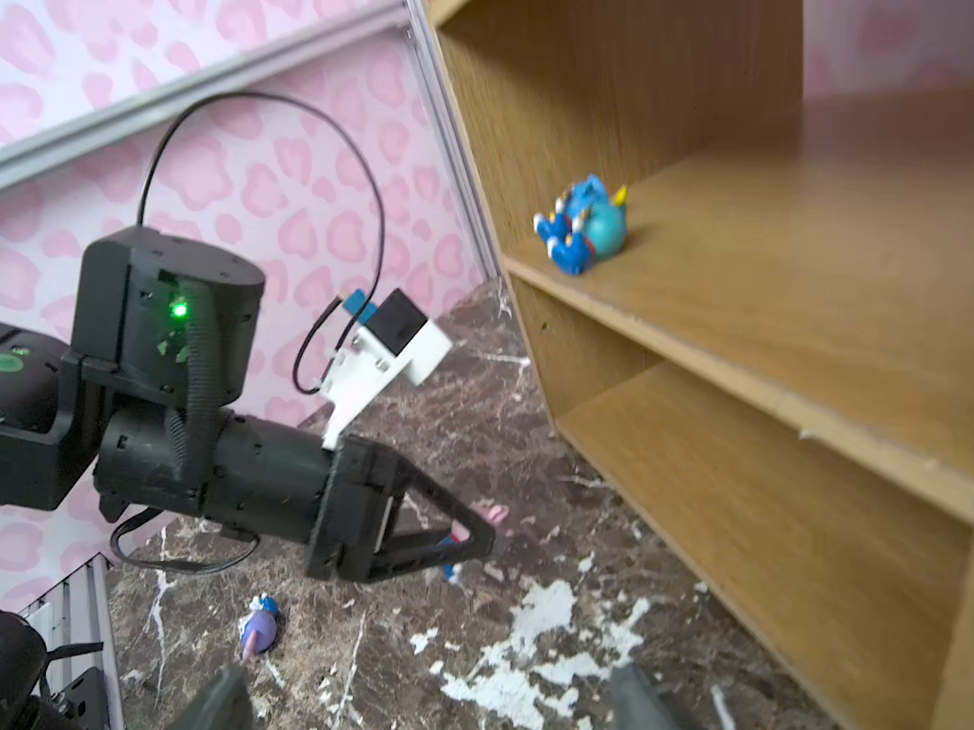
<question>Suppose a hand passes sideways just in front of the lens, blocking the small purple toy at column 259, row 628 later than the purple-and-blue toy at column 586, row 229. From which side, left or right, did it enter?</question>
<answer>right</answer>
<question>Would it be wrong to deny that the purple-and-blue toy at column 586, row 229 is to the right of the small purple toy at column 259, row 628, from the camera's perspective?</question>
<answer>yes</answer>
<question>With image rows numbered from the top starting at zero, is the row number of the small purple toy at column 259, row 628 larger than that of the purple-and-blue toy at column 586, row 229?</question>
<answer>yes</answer>
